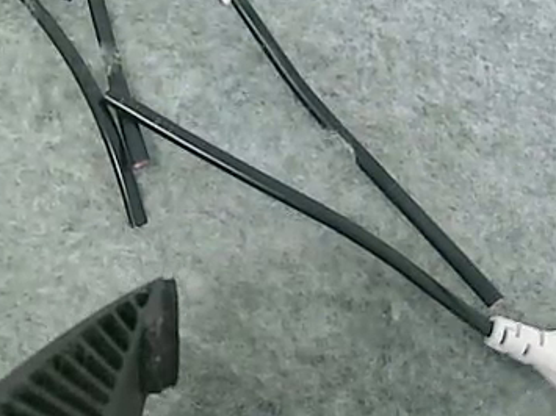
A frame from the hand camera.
So how far away from us is the spot at pixel [3, 318] in this picture (centimeters)? Reply in plain English. Depth: 17.5 cm.
Along the viewing direction, how far away is the spot at pixel [533, 399] (centimeters)? Reply in plain English. The depth is 20.9 cm.
What's the range from the camera to the spot at pixel [497, 404] (centimeters)? Reply in plain English. I'd say 20.5 cm.
Distance, the spot at pixel [3, 318] to the spot at pixel [339, 383] (centimeters)? Reply in plain English. Close to 8.9 cm.
